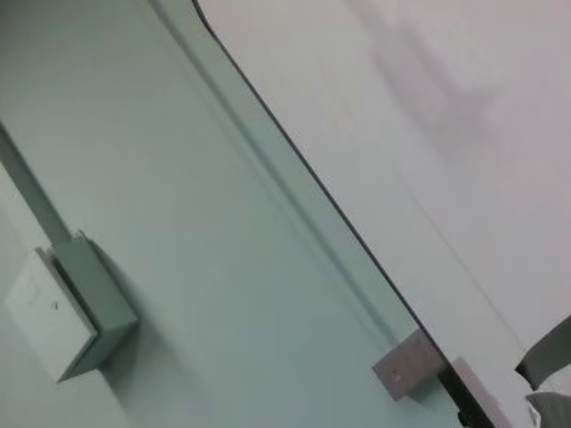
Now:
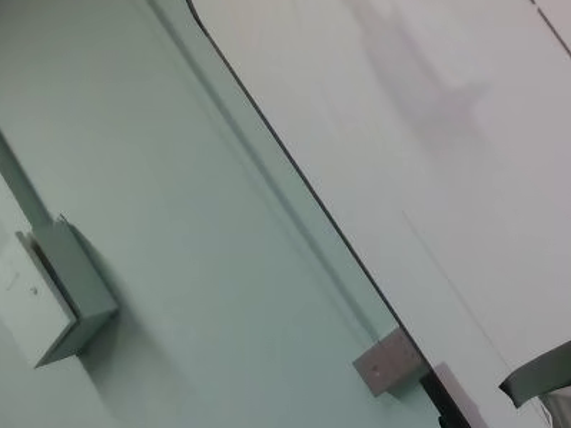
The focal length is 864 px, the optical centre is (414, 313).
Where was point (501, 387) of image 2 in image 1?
[517, 370]
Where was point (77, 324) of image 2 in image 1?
[99, 337]
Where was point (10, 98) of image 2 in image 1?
[27, 116]
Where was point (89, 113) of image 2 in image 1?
[105, 129]
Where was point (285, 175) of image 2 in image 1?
[299, 182]
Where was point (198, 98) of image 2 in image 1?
[211, 109]
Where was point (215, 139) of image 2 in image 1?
[229, 149]
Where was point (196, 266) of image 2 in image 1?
[214, 277]
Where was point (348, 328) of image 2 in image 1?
[366, 333]
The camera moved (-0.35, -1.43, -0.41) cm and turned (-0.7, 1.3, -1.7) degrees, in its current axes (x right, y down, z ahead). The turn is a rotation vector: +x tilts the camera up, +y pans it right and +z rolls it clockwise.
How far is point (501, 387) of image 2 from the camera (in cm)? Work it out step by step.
Same point in image 1: (517, 370)
Lens distortion: small
With the camera's turn undone = (517, 370) rotated by (0.7, -1.3, 1.7) degrees = (496, 362)
Parallax in y = 362 - 387 = -25 px
Pixels from centre = 362 - 313 = 49 px
Depth = (focal length * move down - pixels from centre * move ahead) / parallax = (864 * (-1.43) - 49 * (-0.41)) / (-25) = (-1235.52 - (-20.09)) / (-25) = -1215.43 / (-25) = 48.6 cm
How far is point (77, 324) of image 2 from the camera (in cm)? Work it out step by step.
Same point in image 1: (99, 337)
Lens distortion: small
With the camera's turn undone = (99, 337) rotated by (0.7, -1.3, 1.7) degrees = (76, 317)
Parallax in y = 317 - 324 = -7 px, too small to triangulate
Depth by eye ≈ 194.5 cm
